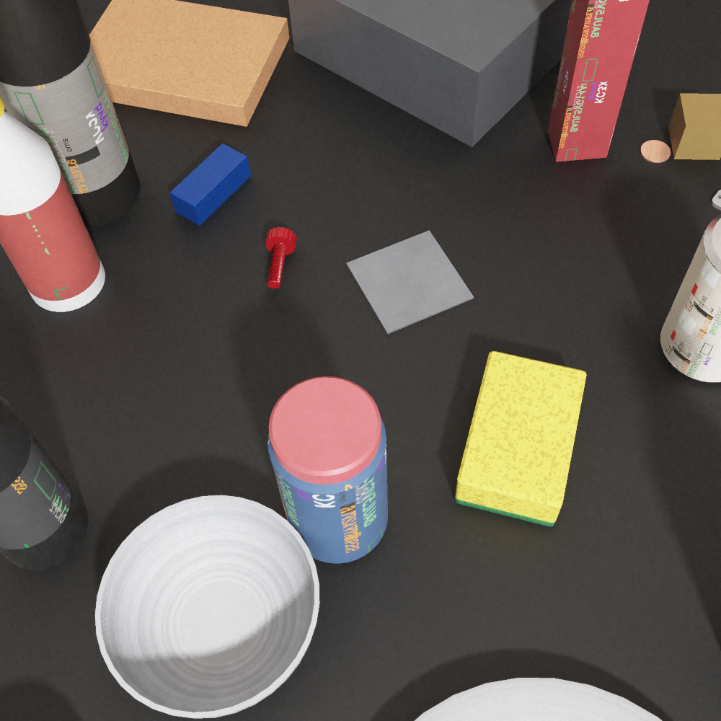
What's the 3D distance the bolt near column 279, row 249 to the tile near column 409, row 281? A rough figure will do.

~0.11 m

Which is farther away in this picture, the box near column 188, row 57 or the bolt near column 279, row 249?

The box

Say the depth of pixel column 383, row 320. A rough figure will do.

~0.70 m

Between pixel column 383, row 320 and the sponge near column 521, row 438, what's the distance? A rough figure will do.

~0.15 m

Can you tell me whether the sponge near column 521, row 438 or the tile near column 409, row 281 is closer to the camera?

The sponge

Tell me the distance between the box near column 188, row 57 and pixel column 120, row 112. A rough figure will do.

~0.08 m

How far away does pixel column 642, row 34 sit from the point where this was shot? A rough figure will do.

~0.87 m

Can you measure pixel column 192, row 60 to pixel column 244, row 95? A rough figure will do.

~0.07 m

